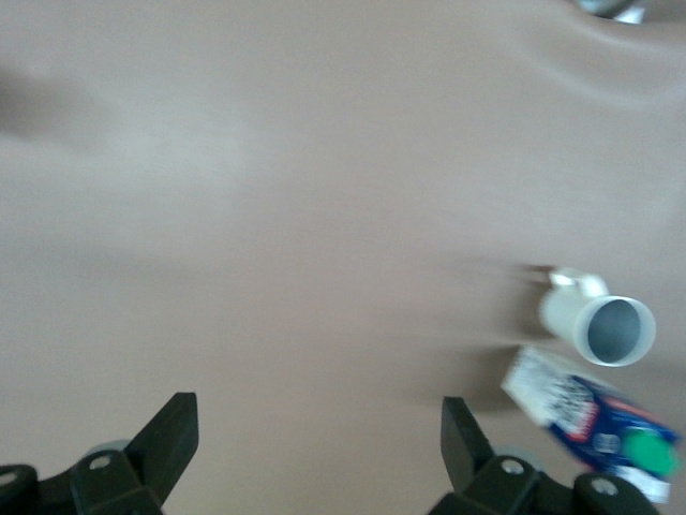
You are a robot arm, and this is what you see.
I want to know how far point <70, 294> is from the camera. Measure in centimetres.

56.3 centimetres

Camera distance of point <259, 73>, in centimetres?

52.1 centimetres

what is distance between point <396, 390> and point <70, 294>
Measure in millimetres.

468 millimetres

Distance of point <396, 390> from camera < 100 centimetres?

yes

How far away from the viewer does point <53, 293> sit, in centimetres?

56.3 centimetres

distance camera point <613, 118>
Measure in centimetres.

53.0 centimetres

